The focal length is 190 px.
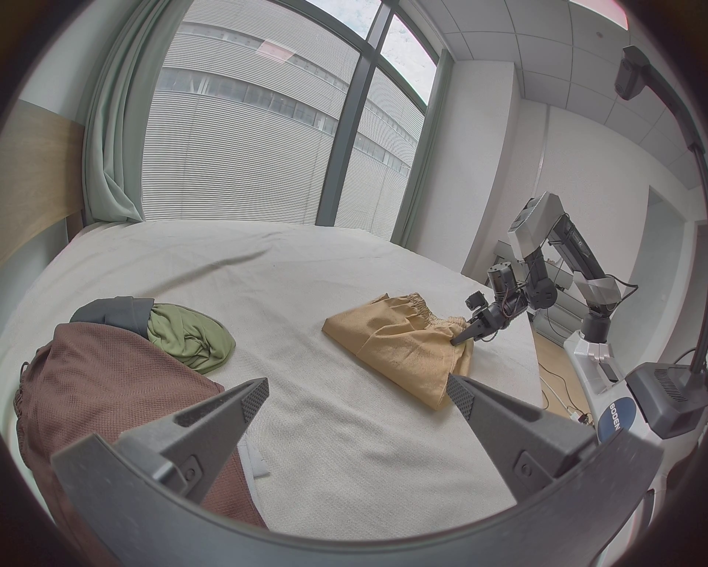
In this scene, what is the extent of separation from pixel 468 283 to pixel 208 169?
5.187 feet

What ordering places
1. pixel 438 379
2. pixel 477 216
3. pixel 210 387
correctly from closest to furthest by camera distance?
pixel 210 387, pixel 438 379, pixel 477 216

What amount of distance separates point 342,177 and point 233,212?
0.856 metres

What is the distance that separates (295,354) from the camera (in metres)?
0.276

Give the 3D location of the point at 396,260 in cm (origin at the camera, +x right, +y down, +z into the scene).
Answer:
(21.6, -11.9, 96.3)

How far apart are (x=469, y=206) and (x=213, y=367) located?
2.284 meters

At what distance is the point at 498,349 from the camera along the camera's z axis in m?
0.420

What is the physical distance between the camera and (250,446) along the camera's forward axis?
138mm

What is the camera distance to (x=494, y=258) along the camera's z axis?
2.176 meters

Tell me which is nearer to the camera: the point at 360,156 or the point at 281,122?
the point at 281,122

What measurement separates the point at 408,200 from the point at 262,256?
184.1 cm

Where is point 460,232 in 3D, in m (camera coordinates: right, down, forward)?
(1.153, -0.561, 1.862)

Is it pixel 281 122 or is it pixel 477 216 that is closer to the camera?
pixel 281 122

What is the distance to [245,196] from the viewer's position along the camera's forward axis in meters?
1.028

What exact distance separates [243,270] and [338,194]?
1.229 meters

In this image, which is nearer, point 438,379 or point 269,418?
point 269,418

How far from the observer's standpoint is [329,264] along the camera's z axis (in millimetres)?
658

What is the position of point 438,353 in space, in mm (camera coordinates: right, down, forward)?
(138, 113, 284)

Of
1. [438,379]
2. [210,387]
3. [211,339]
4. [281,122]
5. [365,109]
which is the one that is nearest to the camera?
[210,387]

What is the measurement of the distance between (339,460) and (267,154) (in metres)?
1.424

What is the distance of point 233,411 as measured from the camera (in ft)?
0.200

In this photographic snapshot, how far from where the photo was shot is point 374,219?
76.42 inches

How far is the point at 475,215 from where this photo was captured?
1.730 m
